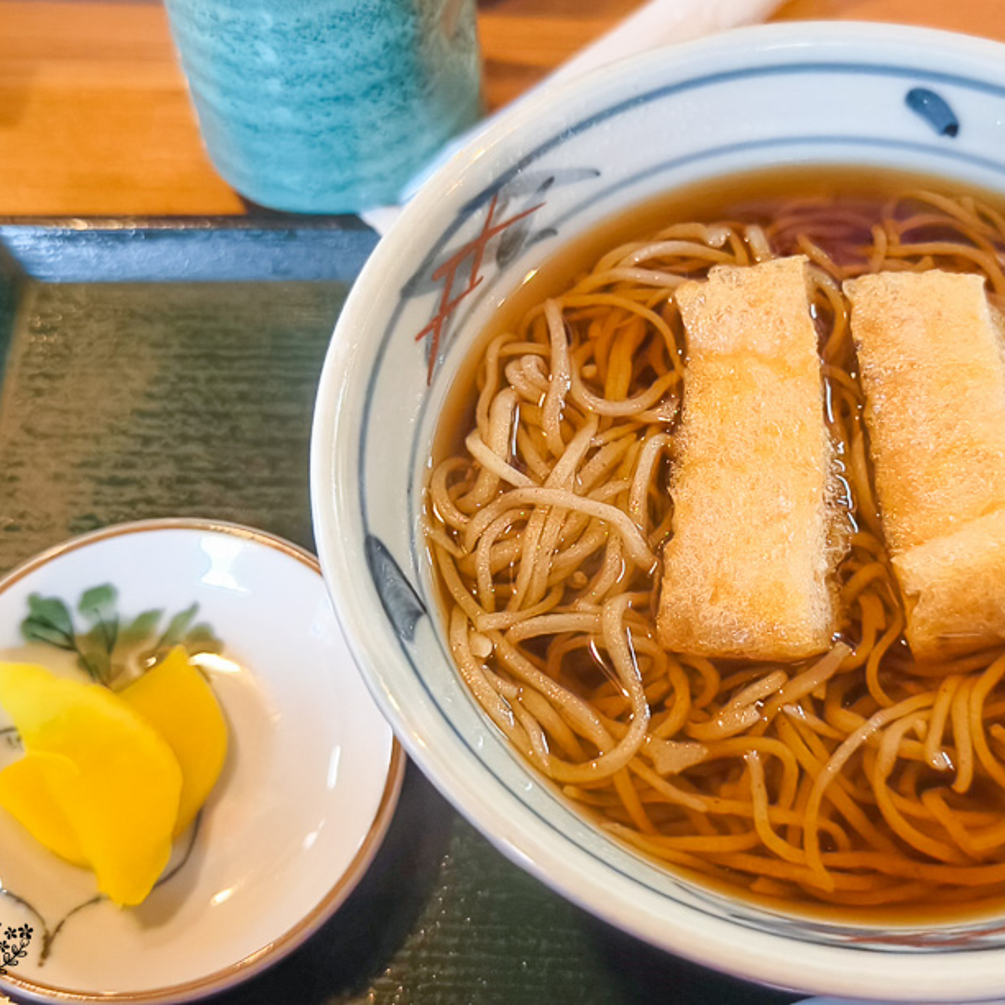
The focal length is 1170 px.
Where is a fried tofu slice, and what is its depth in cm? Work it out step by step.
Pixel: (749, 473)
Edges: (746, 657), (752, 266)
Size in the image = √((752 - 746)² + (657 - 266)²) = 391 px
Physical size ≈ 6.6 cm
Depth = focal length × physical size / size in the image = 1170 × 6.6 / 391 = 19.7 cm
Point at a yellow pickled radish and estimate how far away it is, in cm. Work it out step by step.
Pixel: (96, 770)
Edges: (30, 665), (158, 879)
Size in the image = √((158 - 30)² + (879 - 665)²) = 249 px
Physical size ≈ 4.1 cm
Depth = focal length × physical size / size in the image = 1170 × 4.1 / 249 = 19.3 cm
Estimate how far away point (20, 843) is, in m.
0.200
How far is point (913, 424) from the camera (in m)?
0.201
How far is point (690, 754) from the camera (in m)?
0.188
